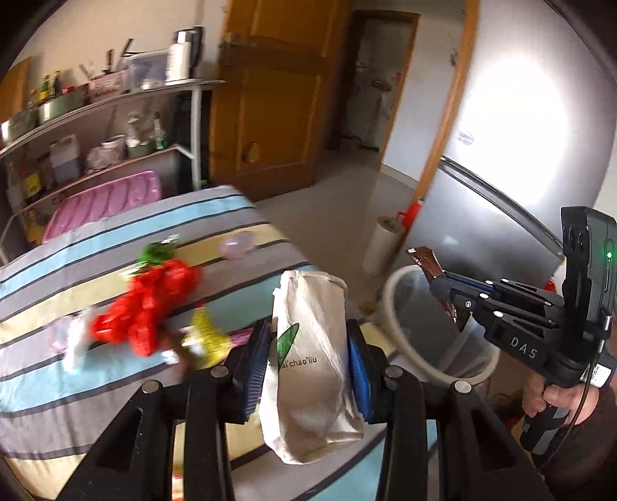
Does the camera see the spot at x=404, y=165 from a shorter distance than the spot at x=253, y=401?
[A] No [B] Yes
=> [A]
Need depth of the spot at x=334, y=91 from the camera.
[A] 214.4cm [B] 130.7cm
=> [A]
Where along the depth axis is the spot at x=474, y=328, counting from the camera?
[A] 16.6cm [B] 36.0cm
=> [B]
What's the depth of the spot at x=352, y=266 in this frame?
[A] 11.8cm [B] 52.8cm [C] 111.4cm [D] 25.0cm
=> [C]
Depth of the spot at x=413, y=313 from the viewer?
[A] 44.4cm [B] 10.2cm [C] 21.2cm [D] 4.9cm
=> [A]
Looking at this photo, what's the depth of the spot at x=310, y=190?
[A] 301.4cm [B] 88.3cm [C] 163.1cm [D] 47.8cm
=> [C]
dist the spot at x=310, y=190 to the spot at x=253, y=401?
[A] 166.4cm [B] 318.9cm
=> [A]
